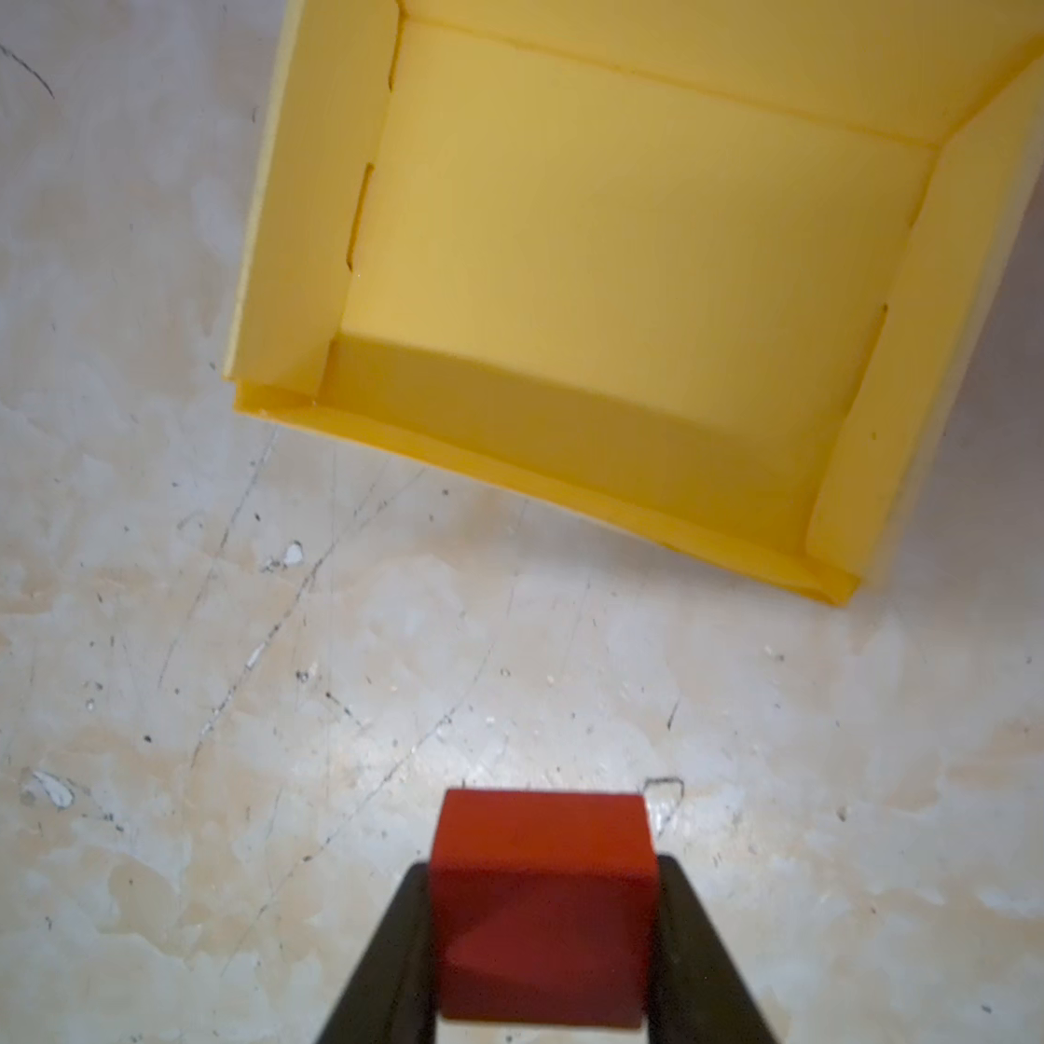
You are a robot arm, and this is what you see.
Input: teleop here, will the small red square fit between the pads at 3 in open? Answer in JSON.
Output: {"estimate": true}
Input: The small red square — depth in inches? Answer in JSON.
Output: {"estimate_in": 3.2}
